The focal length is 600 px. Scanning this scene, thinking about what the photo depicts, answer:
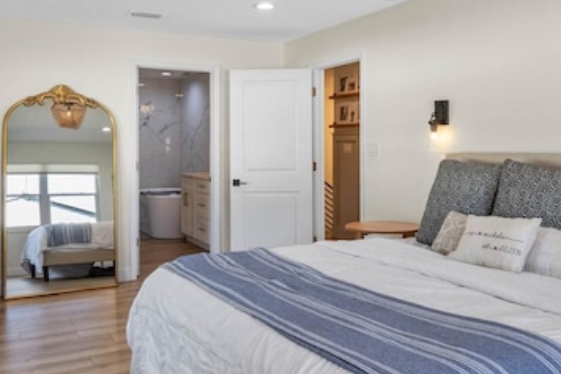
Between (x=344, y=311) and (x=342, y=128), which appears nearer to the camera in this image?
(x=344, y=311)

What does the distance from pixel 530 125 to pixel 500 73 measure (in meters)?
0.41

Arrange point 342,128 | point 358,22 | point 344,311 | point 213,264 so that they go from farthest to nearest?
point 342,128 > point 358,22 > point 213,264 > point 344,311

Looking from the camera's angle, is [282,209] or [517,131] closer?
[517,131]

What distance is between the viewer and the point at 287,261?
296cm

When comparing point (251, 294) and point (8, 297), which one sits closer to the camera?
point (251, 294)

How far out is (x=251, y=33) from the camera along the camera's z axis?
5.76 m

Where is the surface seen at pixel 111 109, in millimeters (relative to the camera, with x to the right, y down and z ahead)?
(-1545, -717, 5598)

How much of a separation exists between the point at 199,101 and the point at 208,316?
6.31 meters

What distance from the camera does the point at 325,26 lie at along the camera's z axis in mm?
5325

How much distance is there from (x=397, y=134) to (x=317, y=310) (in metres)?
2.70

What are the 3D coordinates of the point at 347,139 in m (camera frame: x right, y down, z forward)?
(0.71, -0.50, 6.25)

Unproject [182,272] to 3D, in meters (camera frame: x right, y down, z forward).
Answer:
(-0.44, 0.38, 2.78)

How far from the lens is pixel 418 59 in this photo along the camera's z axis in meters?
4.28

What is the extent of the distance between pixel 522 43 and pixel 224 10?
7.81 feet

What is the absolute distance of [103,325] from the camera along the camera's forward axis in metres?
4.37

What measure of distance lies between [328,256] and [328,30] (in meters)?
2.94

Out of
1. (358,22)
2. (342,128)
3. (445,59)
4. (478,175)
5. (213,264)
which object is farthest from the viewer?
(342,128)

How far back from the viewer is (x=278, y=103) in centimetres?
579

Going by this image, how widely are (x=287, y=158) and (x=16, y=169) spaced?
2.39m

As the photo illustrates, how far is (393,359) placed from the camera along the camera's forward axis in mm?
1595

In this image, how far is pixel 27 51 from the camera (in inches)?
208

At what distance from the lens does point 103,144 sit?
562 centimetres
